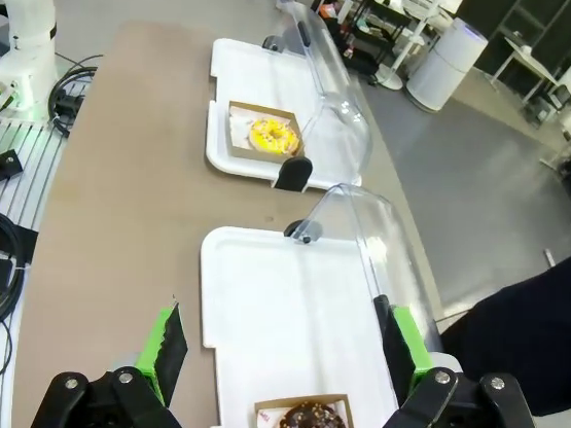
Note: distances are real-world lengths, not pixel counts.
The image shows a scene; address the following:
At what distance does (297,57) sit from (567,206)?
4.169 meters

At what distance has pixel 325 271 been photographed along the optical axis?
584 mm

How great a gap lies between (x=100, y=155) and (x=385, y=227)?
0.458 meters

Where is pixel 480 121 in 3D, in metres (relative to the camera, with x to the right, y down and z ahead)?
(2.185, -1.021, 3.673)

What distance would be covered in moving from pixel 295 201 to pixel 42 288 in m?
0.434

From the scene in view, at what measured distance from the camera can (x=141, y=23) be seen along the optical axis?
84.0 centimetres

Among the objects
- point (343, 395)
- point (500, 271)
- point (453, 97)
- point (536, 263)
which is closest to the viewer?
point (343, 395)

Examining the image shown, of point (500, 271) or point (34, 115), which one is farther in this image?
point (500, 271)

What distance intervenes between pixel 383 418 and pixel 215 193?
1.429 feet

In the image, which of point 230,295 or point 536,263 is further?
point 536,263

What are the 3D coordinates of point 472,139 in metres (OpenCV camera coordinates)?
(1.836, -0.726, 3.280)

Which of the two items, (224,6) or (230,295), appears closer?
(230,295)

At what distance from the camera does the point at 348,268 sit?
60.2cm

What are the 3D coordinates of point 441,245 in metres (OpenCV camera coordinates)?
(0.964, 0.193, 2.152)

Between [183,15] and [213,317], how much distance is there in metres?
2.976

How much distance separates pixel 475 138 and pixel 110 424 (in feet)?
12.720

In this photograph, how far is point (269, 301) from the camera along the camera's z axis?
51.7 centimetres

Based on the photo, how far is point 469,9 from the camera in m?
4.146

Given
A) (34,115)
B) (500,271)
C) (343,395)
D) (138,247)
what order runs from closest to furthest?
(343,395)
(138,247)
(34,115)
(500,271)

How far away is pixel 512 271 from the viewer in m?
2.290

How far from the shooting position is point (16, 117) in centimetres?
68.2

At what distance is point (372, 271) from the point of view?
38.8 centimetres

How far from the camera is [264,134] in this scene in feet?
2.225
